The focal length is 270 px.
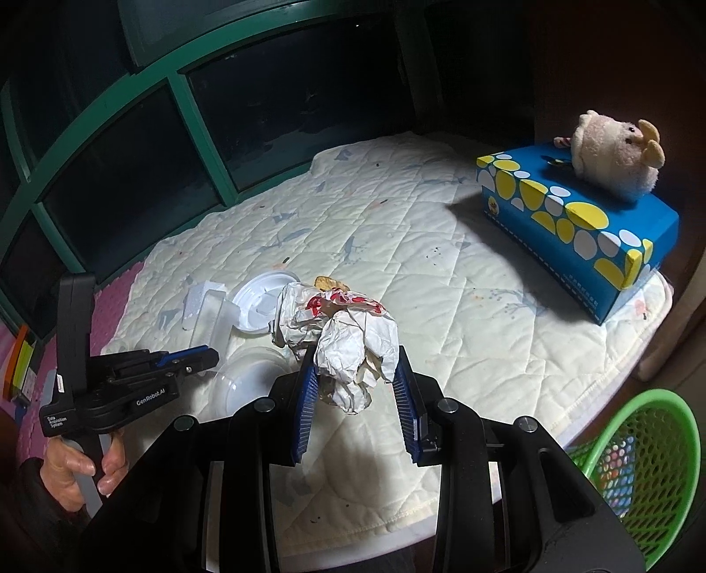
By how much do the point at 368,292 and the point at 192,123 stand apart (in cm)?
60.8

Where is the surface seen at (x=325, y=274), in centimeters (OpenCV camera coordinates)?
(-3.6, -1.3, 33.7)

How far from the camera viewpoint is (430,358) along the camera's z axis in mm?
218

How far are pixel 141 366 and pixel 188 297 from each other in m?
0.177

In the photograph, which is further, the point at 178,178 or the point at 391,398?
the point at 178,178

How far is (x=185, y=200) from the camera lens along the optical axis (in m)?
0.624

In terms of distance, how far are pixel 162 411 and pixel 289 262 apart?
0.879 feet

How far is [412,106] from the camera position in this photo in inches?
26.40

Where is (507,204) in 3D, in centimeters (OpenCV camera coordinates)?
(17.1, -9.1, 26.2)

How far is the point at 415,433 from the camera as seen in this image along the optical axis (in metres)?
0.071

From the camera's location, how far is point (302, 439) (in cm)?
7.2

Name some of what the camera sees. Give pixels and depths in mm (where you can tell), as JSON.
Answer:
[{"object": "crumpled wrapper", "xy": [349, 340], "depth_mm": 110}, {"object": "green basket", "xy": [640, 445]}, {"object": "blue box", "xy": [578, 229], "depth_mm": 165}]

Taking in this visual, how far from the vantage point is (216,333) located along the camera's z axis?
248 mm

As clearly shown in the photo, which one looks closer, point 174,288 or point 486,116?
point 174,288

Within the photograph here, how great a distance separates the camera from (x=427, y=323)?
244mm

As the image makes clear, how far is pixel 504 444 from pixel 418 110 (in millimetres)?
843

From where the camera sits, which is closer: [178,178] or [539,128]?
[539,128]

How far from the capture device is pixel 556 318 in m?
0.199
